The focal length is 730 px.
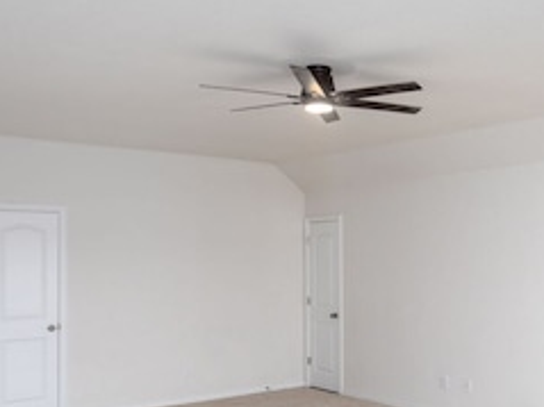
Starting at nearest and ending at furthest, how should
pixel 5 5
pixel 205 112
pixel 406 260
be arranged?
pixel 5 5 → pixel 205 112 → pixel 406 260

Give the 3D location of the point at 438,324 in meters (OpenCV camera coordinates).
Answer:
(1.60, 1.16, 6.84)

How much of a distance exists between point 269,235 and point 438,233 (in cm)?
232

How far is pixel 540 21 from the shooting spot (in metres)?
3.33

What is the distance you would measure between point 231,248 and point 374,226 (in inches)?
64.8

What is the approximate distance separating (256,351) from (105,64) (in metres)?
4.63

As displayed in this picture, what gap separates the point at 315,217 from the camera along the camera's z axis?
8.58 m

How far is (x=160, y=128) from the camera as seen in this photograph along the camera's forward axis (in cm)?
660

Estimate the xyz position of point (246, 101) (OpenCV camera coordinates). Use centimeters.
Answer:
(-14, -72, 538)

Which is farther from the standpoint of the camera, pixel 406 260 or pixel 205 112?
pixel 406 260

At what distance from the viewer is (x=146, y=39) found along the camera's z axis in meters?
4.02

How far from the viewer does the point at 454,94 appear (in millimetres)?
4813

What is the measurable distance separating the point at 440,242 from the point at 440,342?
96 cm

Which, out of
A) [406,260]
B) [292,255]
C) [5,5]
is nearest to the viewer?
[5,5]

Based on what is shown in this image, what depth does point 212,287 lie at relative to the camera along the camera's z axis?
323 inches

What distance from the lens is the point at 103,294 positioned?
7.69 metres

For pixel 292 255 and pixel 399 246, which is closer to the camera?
pixel 399 246

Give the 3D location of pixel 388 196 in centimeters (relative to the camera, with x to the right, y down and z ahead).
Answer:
(122, -7, 754)

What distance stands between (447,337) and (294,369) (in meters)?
2.45

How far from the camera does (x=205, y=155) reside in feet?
26.7

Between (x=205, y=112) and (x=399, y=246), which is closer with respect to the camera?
(x=205, y=112)

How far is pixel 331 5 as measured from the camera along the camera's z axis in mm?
3328

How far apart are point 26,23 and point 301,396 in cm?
532
